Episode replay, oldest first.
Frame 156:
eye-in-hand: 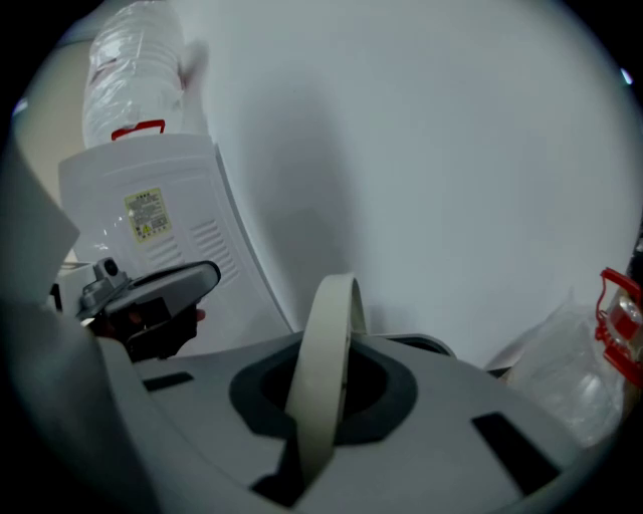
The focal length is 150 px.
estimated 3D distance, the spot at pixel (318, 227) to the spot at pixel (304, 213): 3.2 cm
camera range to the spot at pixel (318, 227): 23.7 cm
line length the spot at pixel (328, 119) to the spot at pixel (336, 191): 9.9 cm
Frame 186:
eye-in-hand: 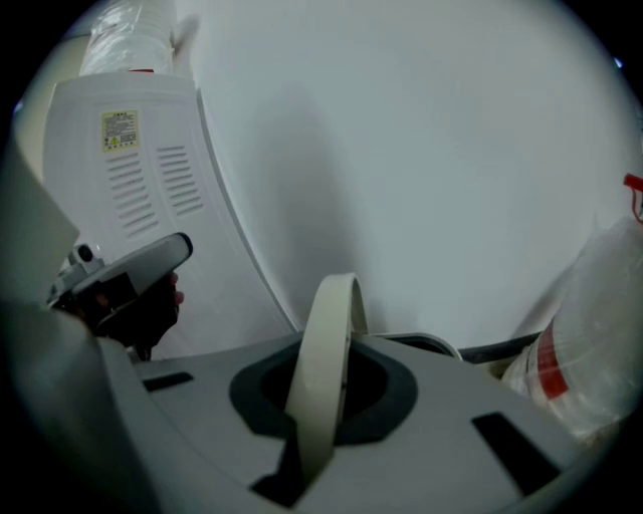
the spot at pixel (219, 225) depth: 24.4 cm
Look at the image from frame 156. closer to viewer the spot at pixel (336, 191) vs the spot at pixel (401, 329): The spot at pixel (336, 191)
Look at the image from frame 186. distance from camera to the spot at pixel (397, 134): 13.5 cm
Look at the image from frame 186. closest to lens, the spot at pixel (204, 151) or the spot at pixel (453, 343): The spot at pixel (204, 151)
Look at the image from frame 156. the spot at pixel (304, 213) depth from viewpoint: 23.4 cm
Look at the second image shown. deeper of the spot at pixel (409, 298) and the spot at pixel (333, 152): The spot at pixel (409, 298)
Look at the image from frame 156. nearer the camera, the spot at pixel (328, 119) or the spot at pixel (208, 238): The spot at pixel (328, 119)
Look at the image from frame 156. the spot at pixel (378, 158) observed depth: 16.4 cm
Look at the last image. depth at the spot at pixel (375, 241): 21.7 cm
